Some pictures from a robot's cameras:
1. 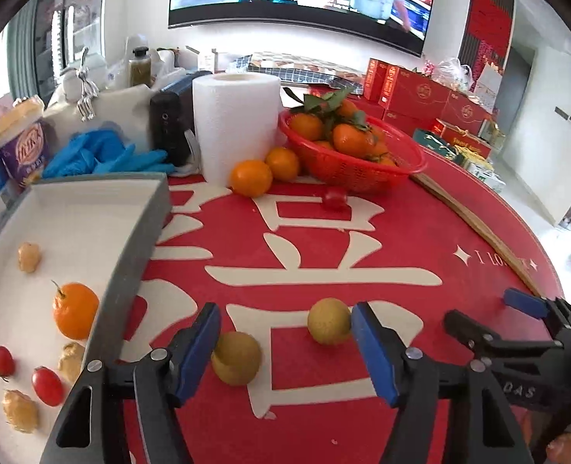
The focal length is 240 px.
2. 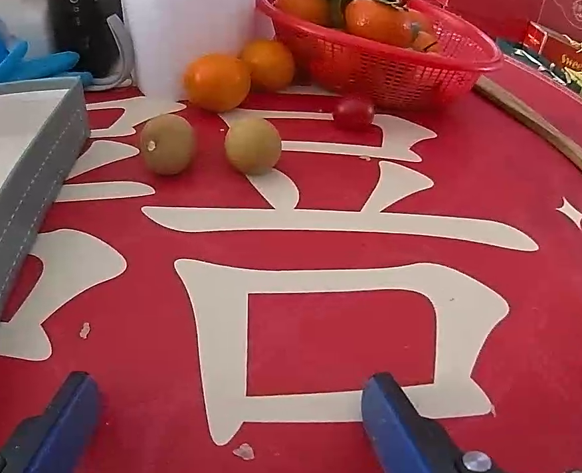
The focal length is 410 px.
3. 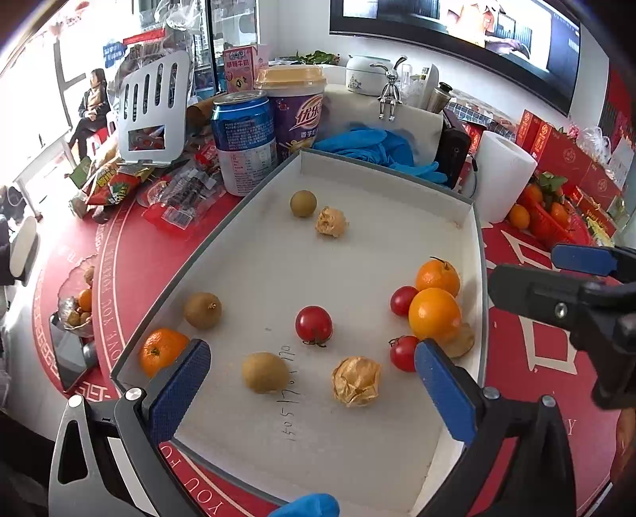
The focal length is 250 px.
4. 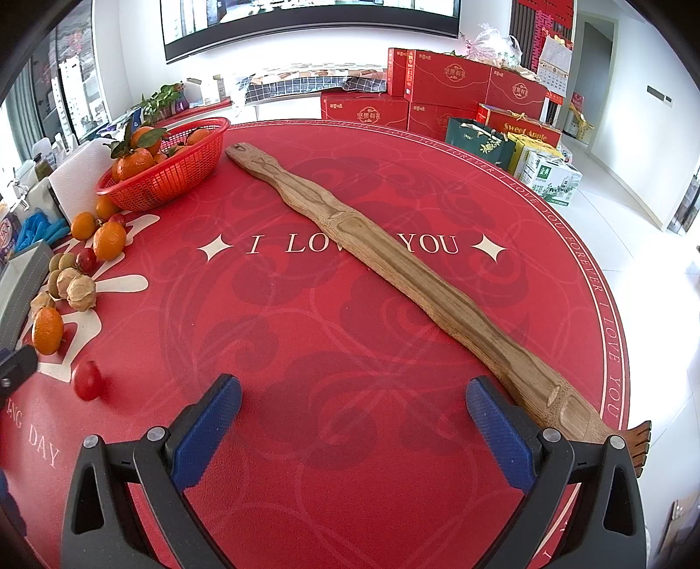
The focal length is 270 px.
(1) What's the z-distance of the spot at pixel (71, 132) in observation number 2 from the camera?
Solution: 16.9 cm
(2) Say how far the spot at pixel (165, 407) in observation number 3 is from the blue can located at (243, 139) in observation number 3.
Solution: 21.6 cm
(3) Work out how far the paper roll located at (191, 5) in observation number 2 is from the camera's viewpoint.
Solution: 18.9 cm
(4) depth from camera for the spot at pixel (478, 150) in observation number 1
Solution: 114.5 cm
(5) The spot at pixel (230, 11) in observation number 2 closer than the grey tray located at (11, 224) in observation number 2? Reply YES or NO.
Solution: NO
